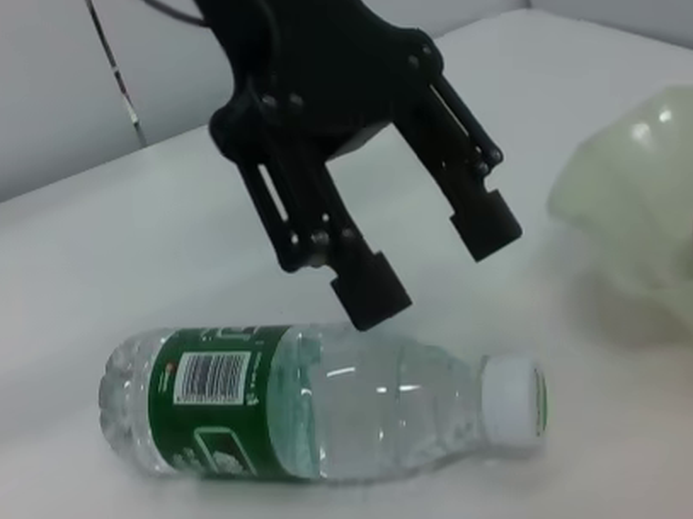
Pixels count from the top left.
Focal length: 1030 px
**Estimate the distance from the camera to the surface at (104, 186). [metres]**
0.771 m.

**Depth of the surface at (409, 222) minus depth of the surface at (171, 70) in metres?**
-0.266 m.

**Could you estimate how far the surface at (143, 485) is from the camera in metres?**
0.442 m.

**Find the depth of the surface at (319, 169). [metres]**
0.326 m.

